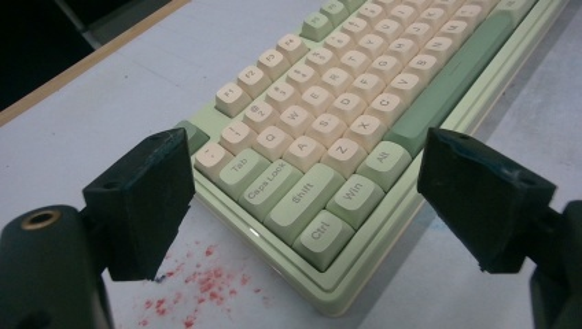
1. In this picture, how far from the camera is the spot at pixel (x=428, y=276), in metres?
~0.131 metres
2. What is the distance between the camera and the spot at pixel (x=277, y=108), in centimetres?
~17.6 centimetres
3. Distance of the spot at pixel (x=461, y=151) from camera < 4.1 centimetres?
no
